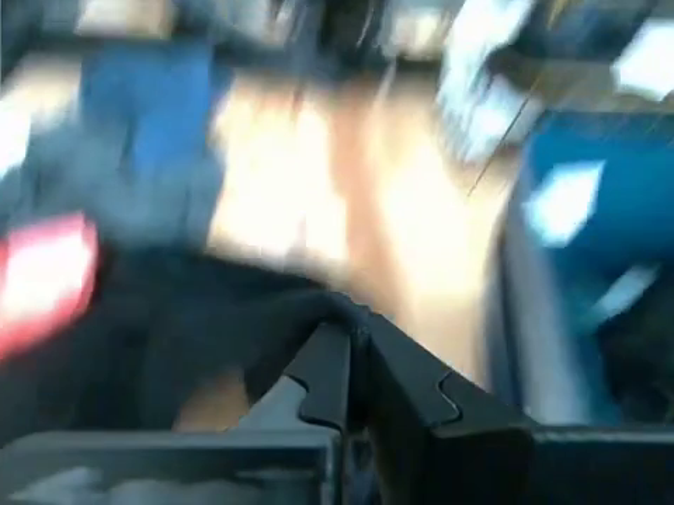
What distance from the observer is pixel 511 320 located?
0.855 feet

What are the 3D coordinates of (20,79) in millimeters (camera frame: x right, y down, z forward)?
(-348, -191, 478)

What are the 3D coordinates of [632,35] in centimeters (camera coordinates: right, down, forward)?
(25.1, -18.5, 39.7)

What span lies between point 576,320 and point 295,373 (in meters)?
0.285

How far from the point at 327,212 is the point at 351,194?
0.032 metres

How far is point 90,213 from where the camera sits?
322mm

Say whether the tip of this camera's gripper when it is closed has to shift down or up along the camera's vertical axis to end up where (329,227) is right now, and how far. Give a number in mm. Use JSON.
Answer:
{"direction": "up", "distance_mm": 39}

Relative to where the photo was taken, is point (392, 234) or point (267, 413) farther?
point (392, 234)

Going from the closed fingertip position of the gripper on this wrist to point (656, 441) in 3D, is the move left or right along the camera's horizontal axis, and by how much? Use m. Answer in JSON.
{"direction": "right", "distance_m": 0.020}

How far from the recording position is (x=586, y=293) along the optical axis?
32.2 cm

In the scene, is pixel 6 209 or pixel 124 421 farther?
pixel 6 209

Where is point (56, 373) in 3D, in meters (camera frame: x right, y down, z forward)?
(-0.164, 0.071, 0.256)

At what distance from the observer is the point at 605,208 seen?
11.92 inches

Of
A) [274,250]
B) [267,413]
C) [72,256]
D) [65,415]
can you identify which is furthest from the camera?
[274,250]

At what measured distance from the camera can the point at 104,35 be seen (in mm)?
526

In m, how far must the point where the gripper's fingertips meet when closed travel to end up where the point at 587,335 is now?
0.237

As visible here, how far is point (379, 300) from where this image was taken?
1.085 feet

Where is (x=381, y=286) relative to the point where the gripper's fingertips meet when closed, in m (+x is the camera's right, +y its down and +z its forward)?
(0.027, 0.007, 0.229)

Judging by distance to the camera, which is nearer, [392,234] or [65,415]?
[65,415]

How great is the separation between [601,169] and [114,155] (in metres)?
0.355

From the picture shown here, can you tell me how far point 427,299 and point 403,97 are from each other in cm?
27.9

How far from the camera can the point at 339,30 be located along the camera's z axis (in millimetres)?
526

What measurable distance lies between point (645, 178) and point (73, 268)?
36.7cm

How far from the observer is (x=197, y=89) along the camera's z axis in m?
0.404

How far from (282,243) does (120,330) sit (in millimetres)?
135

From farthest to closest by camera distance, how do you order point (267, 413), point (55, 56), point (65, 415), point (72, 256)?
point (55, 56) → point (72, 256) → point (65, 415) → point (267, 413)

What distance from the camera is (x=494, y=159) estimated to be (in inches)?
17.97
